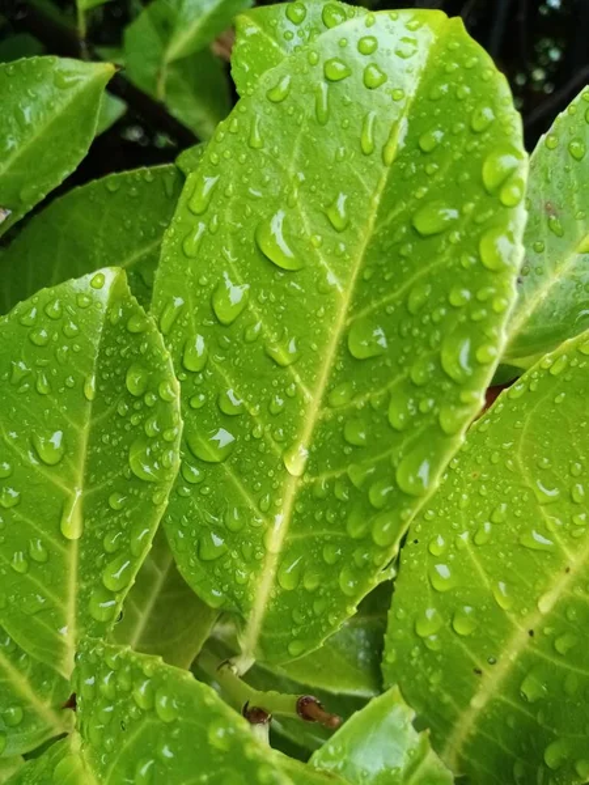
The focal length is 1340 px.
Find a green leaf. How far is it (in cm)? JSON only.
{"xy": [333, 315], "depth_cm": 19.6}
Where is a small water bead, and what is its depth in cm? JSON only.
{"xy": [276, 242], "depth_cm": 19.6}
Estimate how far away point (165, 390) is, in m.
0.194
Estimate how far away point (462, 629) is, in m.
0.214
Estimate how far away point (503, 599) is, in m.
0.210
